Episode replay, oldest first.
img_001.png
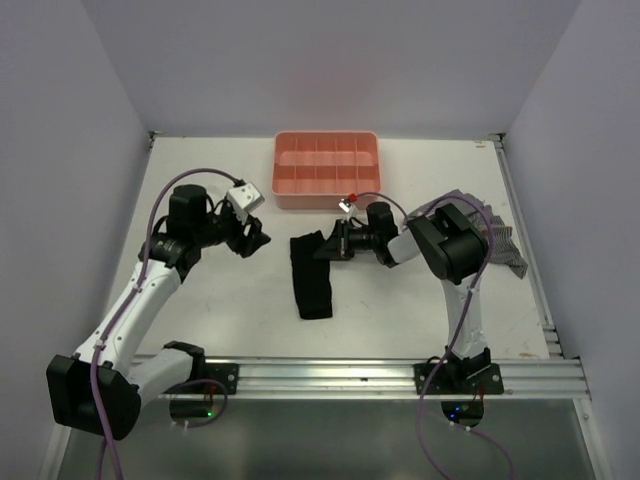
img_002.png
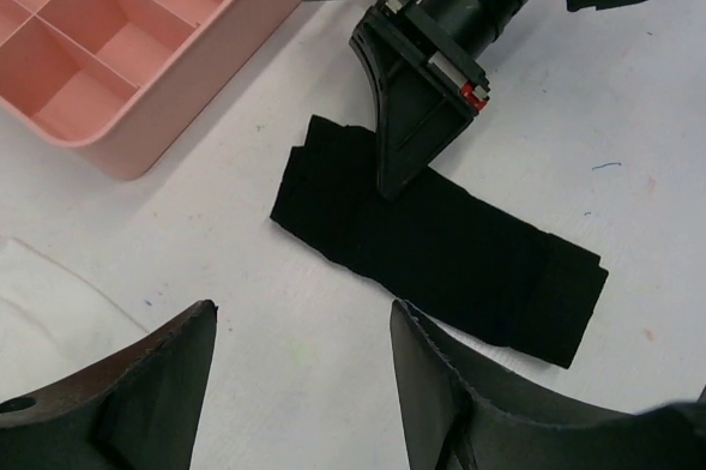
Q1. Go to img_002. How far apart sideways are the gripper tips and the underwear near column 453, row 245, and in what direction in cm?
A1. right 9.9

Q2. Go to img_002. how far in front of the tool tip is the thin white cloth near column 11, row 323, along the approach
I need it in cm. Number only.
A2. 9.1

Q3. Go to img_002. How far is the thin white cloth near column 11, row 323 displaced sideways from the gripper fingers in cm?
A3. left 21.9

